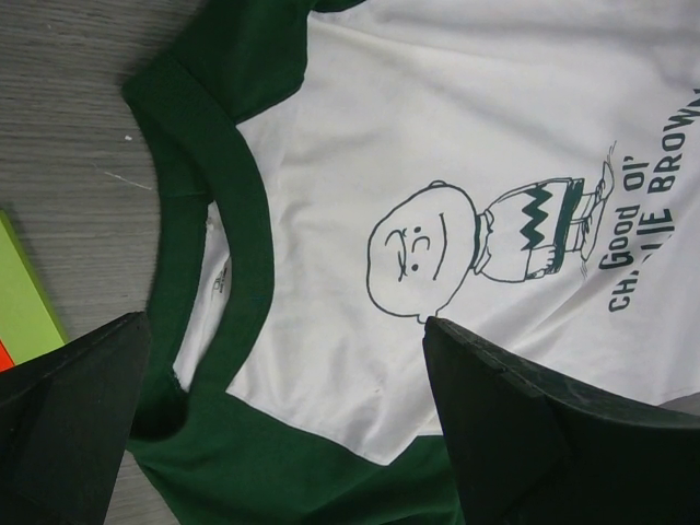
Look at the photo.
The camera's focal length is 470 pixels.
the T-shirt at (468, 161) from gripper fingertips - 0.209 m.
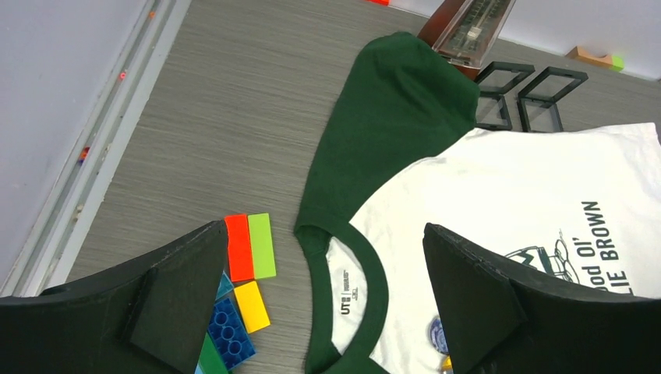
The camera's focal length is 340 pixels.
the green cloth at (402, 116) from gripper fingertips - 0.384 m.
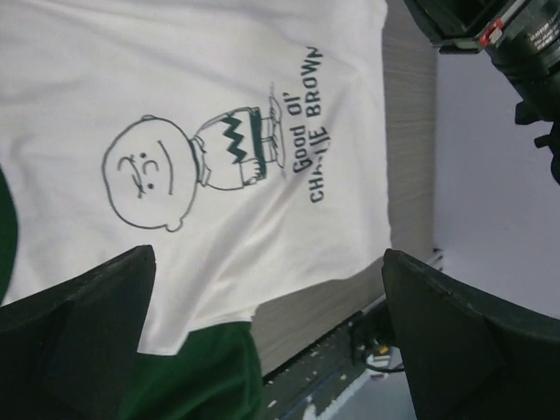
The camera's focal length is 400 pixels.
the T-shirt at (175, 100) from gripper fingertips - 0.237 m.
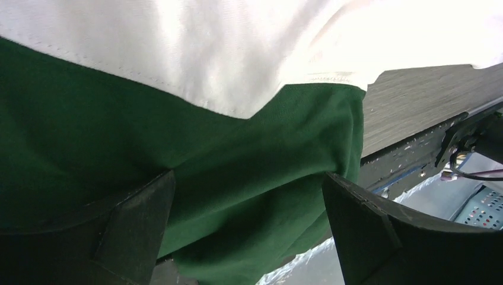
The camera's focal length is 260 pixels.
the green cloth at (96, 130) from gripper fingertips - 0.078 m.
